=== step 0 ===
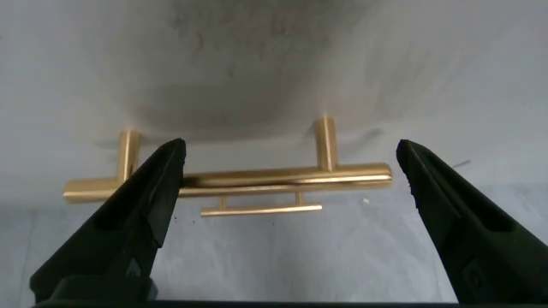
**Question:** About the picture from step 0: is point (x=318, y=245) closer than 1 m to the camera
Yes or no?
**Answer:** Yes

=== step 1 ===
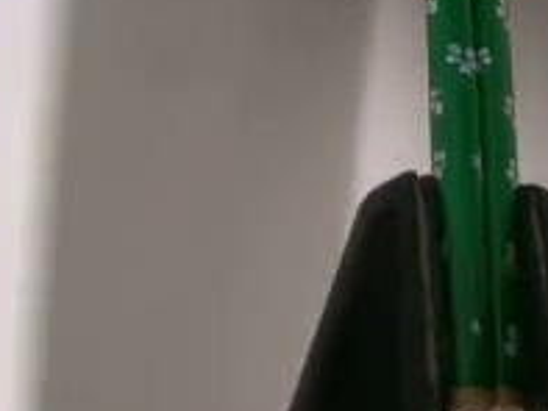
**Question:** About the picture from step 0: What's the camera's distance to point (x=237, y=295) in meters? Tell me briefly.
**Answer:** Point (x=237, y=295) sits about 0.523 m away.

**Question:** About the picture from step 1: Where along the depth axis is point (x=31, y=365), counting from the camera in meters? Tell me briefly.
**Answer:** I'd say 0.153 m.

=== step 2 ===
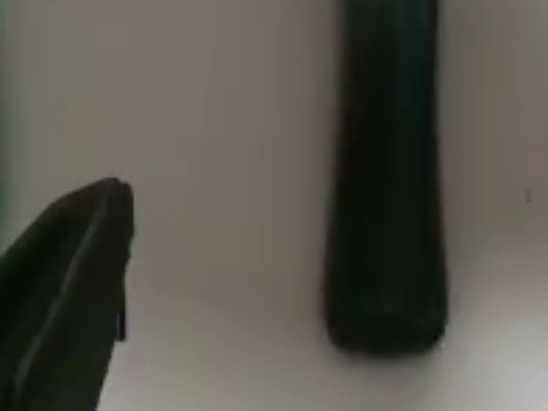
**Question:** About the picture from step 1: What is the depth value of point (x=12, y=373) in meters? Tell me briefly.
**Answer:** It's roughly 0.153 m from the lens.

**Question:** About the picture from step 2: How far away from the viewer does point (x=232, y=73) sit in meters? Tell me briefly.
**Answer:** The camera is 0.169 m from point (x=232, y=73).

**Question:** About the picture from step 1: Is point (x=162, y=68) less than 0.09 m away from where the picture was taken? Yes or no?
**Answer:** No

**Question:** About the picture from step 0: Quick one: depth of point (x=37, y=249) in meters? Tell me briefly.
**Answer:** Looks like 0.523 m.

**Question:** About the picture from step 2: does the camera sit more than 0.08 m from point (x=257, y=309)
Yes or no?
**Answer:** Yes

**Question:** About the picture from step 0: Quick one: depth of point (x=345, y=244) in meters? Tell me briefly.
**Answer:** 0.541 m from the camera.

